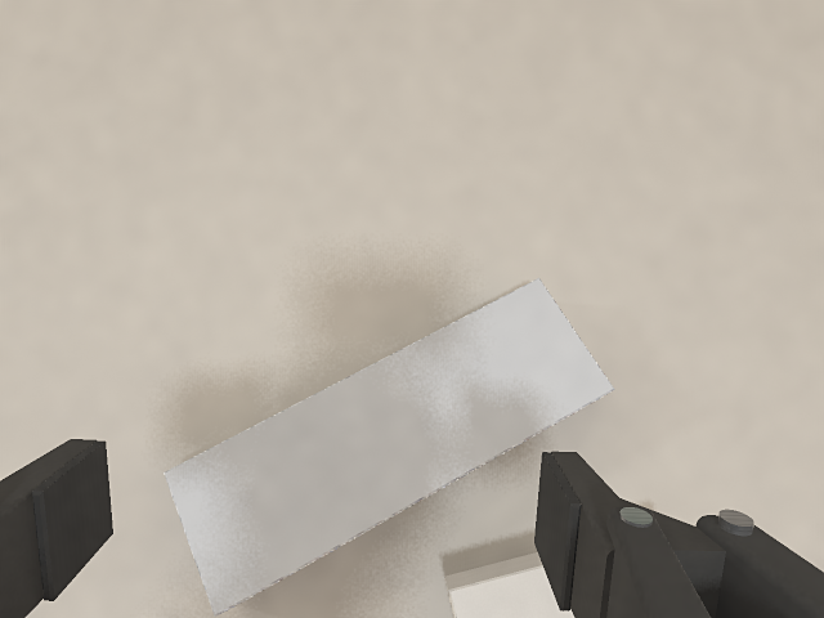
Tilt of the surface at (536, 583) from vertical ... 90 degrees
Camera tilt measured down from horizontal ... 70 degrees
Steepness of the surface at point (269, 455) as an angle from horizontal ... 0 degrees
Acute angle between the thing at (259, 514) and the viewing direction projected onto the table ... 65 degrees
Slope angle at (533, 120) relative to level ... 0 degrees
